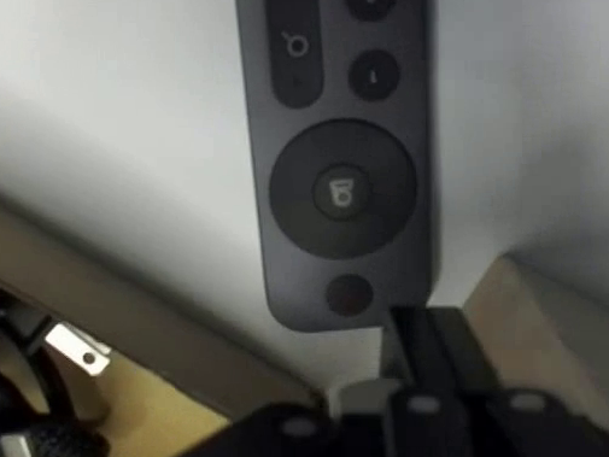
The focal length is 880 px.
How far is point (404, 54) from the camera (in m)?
0.22
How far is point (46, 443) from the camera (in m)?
0.23
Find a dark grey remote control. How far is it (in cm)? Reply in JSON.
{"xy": [331, 100], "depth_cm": 22.2}
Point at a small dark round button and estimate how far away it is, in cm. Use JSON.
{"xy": [349, 296], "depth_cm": 24.4}
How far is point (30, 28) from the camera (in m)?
0.22
